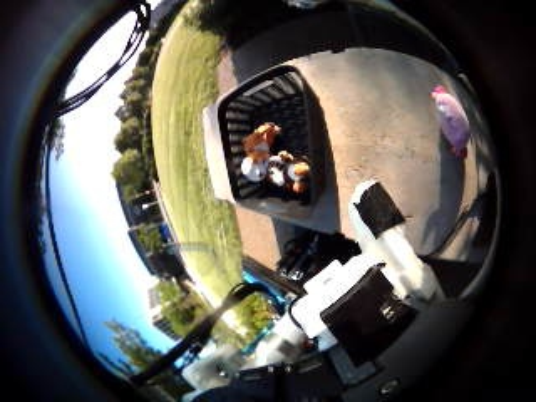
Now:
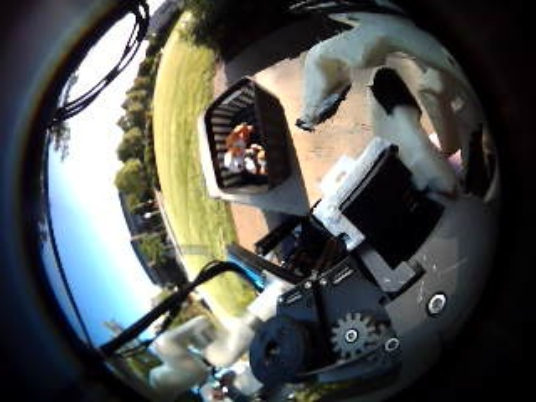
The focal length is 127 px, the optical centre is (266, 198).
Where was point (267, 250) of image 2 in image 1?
[289, 269]
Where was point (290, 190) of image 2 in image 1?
[323, 208]
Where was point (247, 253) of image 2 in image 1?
[266, 272]
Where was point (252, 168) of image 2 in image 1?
[279, 181]
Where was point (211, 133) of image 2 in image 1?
[226, 131]
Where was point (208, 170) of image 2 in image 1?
[218, 172]
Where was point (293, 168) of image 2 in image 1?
[329, 183]
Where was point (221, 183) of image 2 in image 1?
[238, 193]
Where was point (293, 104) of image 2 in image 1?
[336, 108]
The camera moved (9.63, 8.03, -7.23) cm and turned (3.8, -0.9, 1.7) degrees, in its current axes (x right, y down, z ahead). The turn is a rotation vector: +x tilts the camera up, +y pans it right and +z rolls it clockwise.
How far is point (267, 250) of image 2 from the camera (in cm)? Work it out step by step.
In image 1: (289, 269)
Lens distortion: too large to triangulate
Estimated depth ≈ 47.2 cm
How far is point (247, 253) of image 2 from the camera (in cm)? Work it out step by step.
In image 1: (266, 272)
Lens distortion: too large to triangulate
Estimated depth ≈ 49.3 cm
